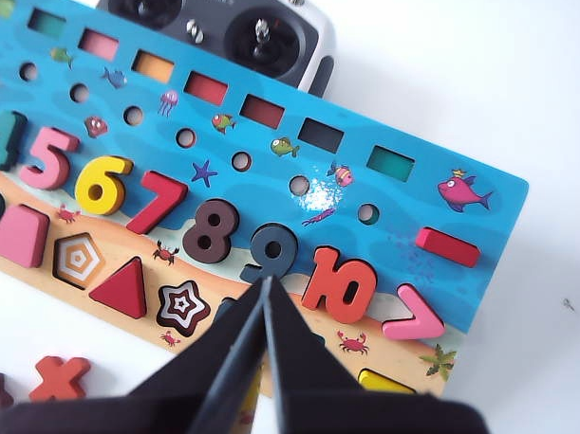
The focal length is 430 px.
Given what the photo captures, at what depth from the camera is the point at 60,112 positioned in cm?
28.5

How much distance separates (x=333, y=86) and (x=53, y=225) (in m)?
0.226

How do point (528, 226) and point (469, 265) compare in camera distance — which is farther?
point (528, 226)

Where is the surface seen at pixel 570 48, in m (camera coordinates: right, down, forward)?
(0.240, -0.144, 0.367)

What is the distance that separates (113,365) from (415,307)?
0.189 metres

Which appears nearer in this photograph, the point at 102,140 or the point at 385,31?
the point at 102,140

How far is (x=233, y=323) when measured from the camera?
8.9 cm

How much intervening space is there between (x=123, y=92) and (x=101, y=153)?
0.043 meters

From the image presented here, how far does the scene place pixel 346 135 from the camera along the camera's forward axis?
261mm

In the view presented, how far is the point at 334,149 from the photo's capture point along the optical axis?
26.2cm

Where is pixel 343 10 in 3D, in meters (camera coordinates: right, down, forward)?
(0.045, -0.176, 0.368)

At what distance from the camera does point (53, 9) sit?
286 millimetres

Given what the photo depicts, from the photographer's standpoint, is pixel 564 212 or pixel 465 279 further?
pixel 564 212

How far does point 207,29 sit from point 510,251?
26.1cm

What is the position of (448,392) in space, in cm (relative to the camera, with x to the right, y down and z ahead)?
(10.1, 11.2, 27.6)

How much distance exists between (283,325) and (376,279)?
0.175 m

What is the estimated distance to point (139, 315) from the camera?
26.6 cm

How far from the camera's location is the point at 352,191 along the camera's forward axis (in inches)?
10.22

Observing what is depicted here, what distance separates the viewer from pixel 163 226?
0.272 meters

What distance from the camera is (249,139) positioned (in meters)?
0.269

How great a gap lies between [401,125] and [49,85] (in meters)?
0.250
